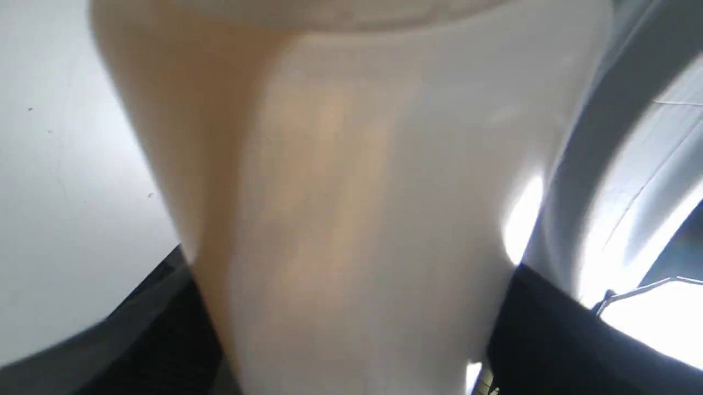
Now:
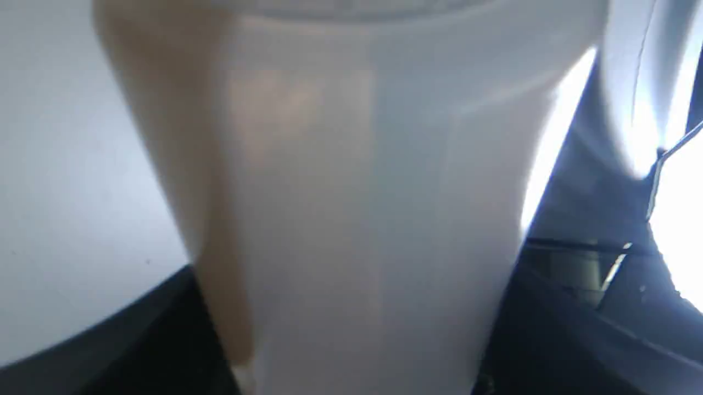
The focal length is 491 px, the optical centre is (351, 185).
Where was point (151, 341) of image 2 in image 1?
on the gripper
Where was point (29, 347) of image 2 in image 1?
[9, 233]
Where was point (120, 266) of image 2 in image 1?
[123, 191]
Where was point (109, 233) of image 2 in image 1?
[130, 154]
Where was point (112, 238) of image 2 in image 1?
[130, 161]
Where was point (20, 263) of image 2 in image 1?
[43, 146]
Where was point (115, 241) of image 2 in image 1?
[132, 164]
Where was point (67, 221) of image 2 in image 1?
[102, 125]
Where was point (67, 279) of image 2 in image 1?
[74, 181]
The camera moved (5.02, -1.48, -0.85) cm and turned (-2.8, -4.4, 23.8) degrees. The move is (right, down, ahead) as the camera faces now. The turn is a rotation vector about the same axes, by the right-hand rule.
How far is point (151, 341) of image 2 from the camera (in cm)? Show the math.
In image 1: it moves with the camera, so can't triangulate
Depth ≈ 7.8 cm
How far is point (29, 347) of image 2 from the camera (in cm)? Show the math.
In image 1: (9, 233)
Lens distortion: small
Without the rotation = (9, 233) rotated by (2.8, 4.4, -23.8) degrees = (104, 327)
Shift in x = 104 − 29 = 75 px
Pixels from centre = 104 − 351 = -247 px
Depth = (focal length × move right − pixels from centre × move ahead) / shift = (491 × 5.02 − (-247) × (-0.85)) / 75 = (2464.82 − 209.95) / 75 = 2254.87 / 75 = 30.1 cm
